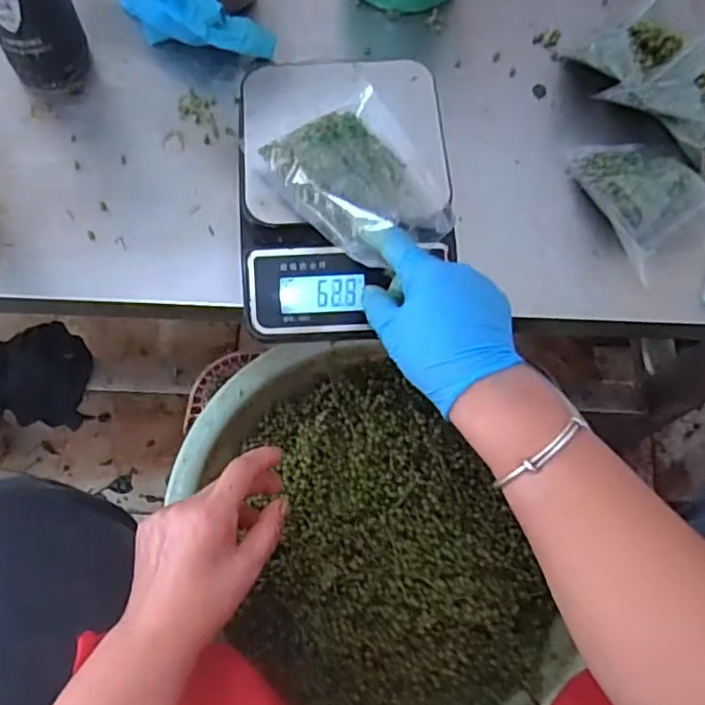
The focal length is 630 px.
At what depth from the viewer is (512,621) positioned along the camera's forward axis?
52.7cm

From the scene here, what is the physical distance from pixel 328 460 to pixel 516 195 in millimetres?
265

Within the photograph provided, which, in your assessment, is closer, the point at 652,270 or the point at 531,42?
the point at 652,270

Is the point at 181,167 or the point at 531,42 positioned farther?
the point at 531,42

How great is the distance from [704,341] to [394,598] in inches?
14.82

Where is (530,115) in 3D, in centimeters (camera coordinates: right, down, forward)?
(14.8, -19.7, 56.7)

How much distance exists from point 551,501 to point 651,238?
23.7 centimetres

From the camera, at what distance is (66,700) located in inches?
12.86

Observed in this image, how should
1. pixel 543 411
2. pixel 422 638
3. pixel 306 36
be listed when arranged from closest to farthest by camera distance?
pixel 543 411
pixel 422 638
pixel 306 36

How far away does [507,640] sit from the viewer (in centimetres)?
52.7

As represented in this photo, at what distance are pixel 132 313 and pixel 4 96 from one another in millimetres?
247

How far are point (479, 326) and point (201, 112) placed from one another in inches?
12.66

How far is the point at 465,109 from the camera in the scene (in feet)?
1.85

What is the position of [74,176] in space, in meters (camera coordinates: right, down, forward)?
(-0.227, -0.142, 0.514)

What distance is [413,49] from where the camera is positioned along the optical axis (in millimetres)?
588

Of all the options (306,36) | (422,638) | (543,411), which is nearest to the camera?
(543,411)

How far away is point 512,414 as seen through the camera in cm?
35.3

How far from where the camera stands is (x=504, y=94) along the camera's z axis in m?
0.57

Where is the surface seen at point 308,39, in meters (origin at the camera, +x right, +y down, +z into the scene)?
(-0.041, -0.278, 0.594)

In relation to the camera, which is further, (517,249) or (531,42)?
(531,42)

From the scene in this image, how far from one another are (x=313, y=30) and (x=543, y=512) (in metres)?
0.48

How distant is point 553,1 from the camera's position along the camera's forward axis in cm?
62.3

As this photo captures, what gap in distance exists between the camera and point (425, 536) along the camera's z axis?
523 millimetres
